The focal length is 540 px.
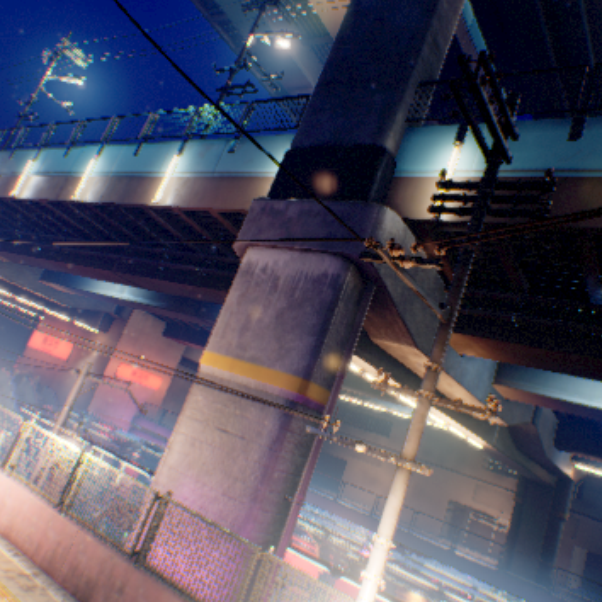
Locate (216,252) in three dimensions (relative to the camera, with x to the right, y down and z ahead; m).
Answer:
(-3.15, -1.88, 20.98)

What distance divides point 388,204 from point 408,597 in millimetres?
24100

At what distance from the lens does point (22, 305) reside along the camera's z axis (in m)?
53.5

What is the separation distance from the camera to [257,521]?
1085 centimetres

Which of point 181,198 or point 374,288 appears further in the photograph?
point 181,198

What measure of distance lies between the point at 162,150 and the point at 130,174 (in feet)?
5.25

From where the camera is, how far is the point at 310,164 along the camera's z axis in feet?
44.9

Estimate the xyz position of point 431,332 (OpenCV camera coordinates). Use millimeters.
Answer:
(3500, 820, 14325)

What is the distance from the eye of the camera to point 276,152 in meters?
15.8

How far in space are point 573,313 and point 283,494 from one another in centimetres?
798

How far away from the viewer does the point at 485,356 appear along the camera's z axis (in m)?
15.5

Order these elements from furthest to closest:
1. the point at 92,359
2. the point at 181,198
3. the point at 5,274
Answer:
the point at 92,359 > the point at 5,274 > the point at 181,198

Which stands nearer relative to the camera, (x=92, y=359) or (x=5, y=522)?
(x=5, y=522)

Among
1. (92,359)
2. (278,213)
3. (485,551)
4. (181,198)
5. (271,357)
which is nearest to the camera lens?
(271,357)

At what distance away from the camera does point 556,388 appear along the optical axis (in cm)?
1744

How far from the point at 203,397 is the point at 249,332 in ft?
5.94

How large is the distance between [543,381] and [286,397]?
10527 millimetres

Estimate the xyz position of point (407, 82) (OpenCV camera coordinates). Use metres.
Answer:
(2.67, -5.43, 13.22)

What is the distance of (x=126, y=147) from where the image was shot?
818 inches

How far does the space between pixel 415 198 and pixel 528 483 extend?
30243 mm

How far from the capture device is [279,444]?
36.6 ft

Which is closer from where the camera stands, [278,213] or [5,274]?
[278,213]

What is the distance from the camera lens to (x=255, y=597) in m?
8.20
